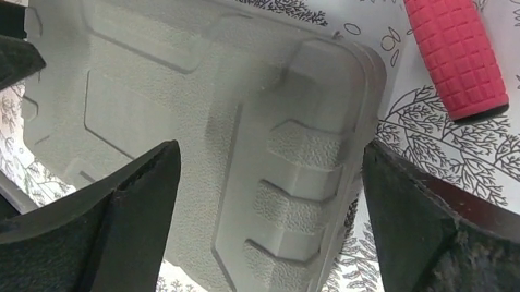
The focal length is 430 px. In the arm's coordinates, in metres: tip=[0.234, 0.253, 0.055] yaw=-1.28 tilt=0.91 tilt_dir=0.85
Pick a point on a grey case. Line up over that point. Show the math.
Grey case: at (266, 101)
Where the gripper would land: (273, 150)
Offset right in the image ≈ -0.003 m
Offset up in the image ≈ 0.018 m
Image right, in the arm's axes = (cos(yaw), sin(yaw)) = (cos(-1.28), sin(-1.28)) = (0.287, -0.958)
Image up, in the arm's axes = (-sin(yaw), cos(yaw)) = (0.958, 0.287)
Move = offset right × image right + offset up × image up = -0.003 × (0.287, -0.958) + 0.018 × (0.958, 0.287) = (0.016, 0.008) m
Target = tip + move = (0.234, 0.253) + (0.016, 0.008) = (0.250, 0.261) m
Distance to move = √(0.016² + 0.008²) = 0.018 m
Lined up already (within 0.02 m)? 0.018 < 0.02, so yes
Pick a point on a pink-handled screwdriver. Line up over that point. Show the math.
Pink-handled screwdriver: at (450, 36)
Where the gripper would land: (273, 150)
Offset right in the image ≈ 0.052 m
Offset up in the image ≈ 0.040 m
Image right, in the arm's axes = (cos(yaw), sin(yaw)) = (cos(-1.28), sin(-1.28)) = (0.287, -0.958)
Image up, in the arm's axes = (-sin(yaw), cos(yaw)) = (0.958, 0.287)
Move = offset right × image right + offset up × image up = 0.052 × (0.287, -0.958) + 0.040 × (0.958, 0.287) = (0.053, -0.038) m
Target = tip + move = (0.234, 0.253) + (0.053, -0.038) = (0.287, 0.215) m
Distance to move = √(0.053² + (-0.038)²) = 0.065 m
Lined up already (within 0.02 m)? 0.065 ≥ 0.02, so no
